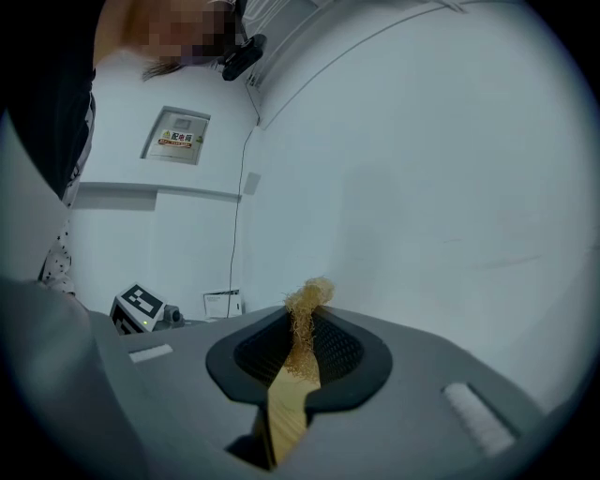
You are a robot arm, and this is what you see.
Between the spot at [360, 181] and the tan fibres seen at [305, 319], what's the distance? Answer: The segment joining the spot at [360, 181] and the tan fibres seen at [305, 319] has a length of 464 millimetres.
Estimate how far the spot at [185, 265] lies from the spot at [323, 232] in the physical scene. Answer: The spot at [323, 232] and the spot at [185, 265] are 934 millimetres apart.
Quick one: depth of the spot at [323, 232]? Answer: Along the camera's viewing axis, the spot at [323, 232] is 554 millimetres out.
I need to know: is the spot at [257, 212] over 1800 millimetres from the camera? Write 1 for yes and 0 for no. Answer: 0
